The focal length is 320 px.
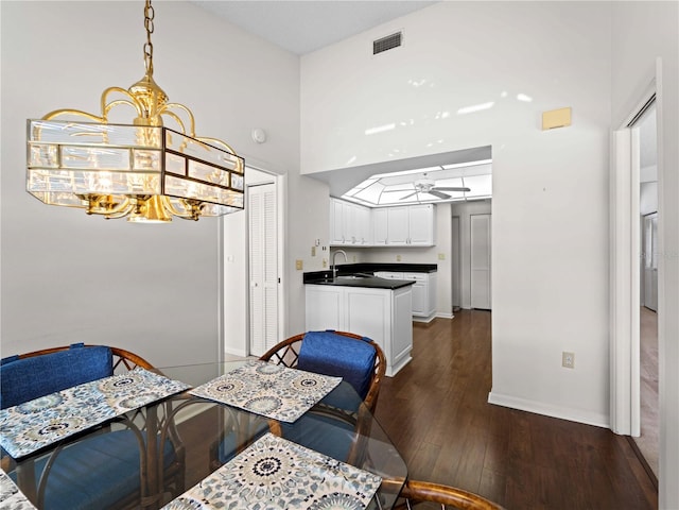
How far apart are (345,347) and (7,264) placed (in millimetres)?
1787

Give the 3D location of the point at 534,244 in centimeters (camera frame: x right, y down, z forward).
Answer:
(154, -8, 253)

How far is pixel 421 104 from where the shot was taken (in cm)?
296

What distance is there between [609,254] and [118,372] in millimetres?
3400

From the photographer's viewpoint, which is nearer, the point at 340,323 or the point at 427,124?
the point at 427,124

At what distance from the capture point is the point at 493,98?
105 inches

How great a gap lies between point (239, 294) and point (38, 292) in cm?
224

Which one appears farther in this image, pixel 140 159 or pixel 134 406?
pixel 134 406

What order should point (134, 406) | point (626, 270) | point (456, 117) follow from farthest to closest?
point (456, 117)
point (626, 270)
point (134, 406)

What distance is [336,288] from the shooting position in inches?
141

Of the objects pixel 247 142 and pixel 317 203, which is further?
pixel 317 203

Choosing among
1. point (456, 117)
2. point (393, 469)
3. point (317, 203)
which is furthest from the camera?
point (317, 203)

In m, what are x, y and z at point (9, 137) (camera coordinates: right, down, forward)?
(-1.70, -0.60, 1.66)

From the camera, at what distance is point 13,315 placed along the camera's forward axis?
1659 millimetres

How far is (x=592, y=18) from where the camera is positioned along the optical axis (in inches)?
90.9

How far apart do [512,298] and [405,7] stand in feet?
9.05

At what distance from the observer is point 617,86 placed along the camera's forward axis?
212 cm

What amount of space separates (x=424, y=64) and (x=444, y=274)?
13.0 feet

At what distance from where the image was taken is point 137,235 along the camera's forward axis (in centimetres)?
217

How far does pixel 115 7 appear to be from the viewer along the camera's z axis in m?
2.07

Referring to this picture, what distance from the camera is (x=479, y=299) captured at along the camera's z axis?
6594 millimetres

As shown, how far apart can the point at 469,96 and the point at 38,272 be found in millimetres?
3275

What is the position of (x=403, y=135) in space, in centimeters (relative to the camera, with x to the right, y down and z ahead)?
(61, -113, 305)
